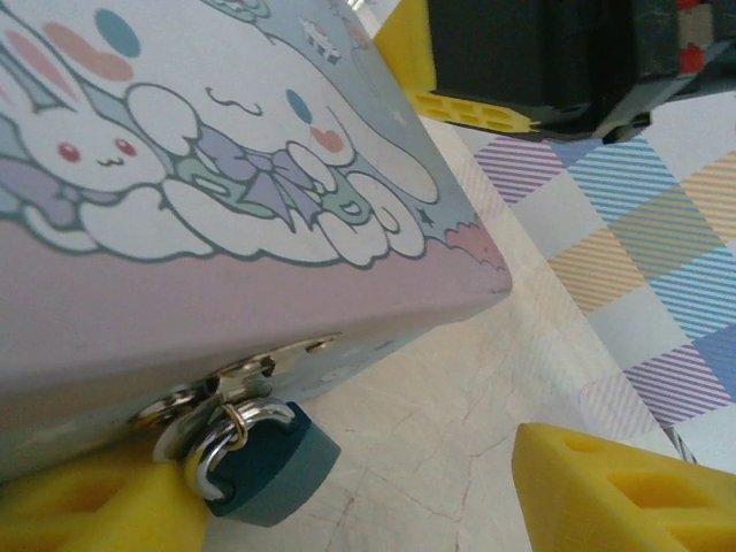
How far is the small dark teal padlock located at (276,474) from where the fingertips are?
About 2.0 cm from the small dark teal padlock located at (276,474).
